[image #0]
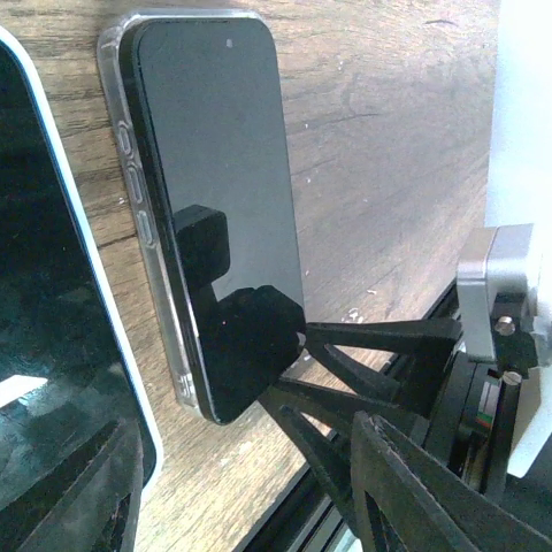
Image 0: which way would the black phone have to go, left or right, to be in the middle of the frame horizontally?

right

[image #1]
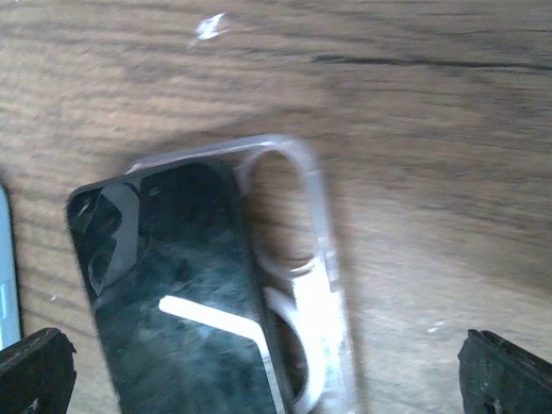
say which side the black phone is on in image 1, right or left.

left

